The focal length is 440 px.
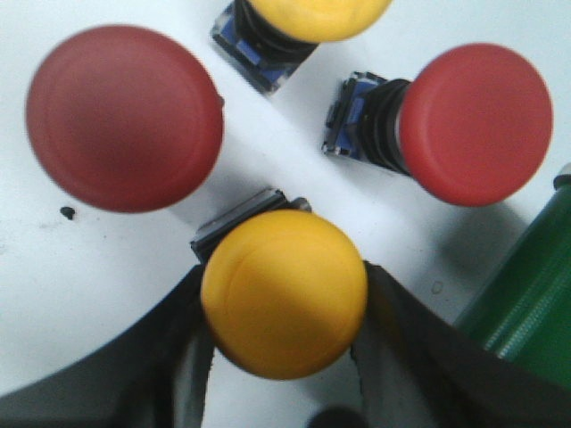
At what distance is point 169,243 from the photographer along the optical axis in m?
0.167

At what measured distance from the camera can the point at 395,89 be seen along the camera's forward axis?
5.10 inches

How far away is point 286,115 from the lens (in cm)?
17.2

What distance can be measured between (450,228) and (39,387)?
0.163 m

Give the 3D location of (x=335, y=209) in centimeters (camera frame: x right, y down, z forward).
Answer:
(2.0, 0.6, 17.9)

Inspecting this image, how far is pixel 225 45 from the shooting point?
148 mm

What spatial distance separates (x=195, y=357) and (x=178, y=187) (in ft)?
0.126

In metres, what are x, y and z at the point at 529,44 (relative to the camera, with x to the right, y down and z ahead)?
(0.105, -0.065, 0.191)

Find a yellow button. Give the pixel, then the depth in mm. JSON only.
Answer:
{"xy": [283, 292], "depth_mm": 98}

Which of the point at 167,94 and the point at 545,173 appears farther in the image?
the point at 545,173

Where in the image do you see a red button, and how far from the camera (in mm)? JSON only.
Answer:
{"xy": [123, 118], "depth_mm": 89}

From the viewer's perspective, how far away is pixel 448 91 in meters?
0.101

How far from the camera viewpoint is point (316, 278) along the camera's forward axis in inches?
3.93

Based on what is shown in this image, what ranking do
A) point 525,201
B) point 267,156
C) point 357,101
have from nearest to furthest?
point 357,101
point 267,156
point 525,201

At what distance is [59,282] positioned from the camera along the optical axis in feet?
0.526

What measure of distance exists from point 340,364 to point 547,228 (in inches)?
3.88

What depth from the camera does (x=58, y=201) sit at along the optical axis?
0.158m

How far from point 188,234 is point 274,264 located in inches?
3.04

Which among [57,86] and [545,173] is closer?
[57,86]
